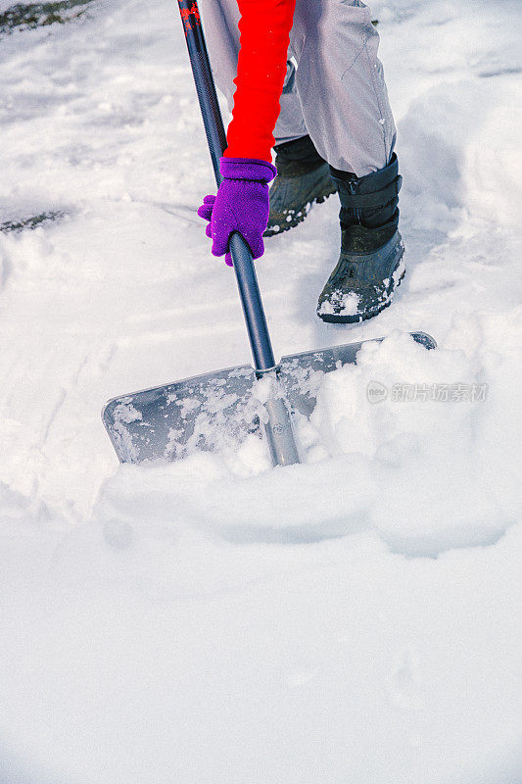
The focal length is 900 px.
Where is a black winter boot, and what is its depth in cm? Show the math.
Position in the image: (364, 247)
Edges: (353, 321), (394, 153)
Size in the image = √((394 − 353)² + (321 − 153)²) = 173 px
True size ≈ 30.1 cm
Depth = focal length × true size / size in the image = 900 × 30.1 / 173 = 156.6 cm
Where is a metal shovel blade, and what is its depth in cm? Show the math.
Position in the image: (216, 406)
Edges: (111, 438), (431, 338)
Size in the image = √((431 − 111)² + (438 − 338)²) = 335 px
True size ≈ 48.7 cm
Depth = focal length × true size / size in the image = 900 × 48.7 / 335 = 130.8 cm
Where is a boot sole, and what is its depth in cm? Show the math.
Position in the image: (362, 315)
Edges: (330, 323), (405, 272)
Size in the image = √((405 − 330)² + (323 − 272)²) = 91 px
True size ≈ 15.7 cm
Depth = focal length × true size / size in the image = 900 × 15.7 / 91 = 155.3 cm
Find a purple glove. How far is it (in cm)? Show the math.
Position in the image: (239, 205)
Edges: (226, 263), (251, 158)
Size in the image = √((251 − 226)² + (263 − 158)²) = 108 px
True size ≈ 15.0 cm
Depth = focal length × true size / size in the image = 900 × 15.0 / 108 = 125.0 cm
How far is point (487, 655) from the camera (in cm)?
96.9
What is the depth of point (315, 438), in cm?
128.1
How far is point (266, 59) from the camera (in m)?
1.23
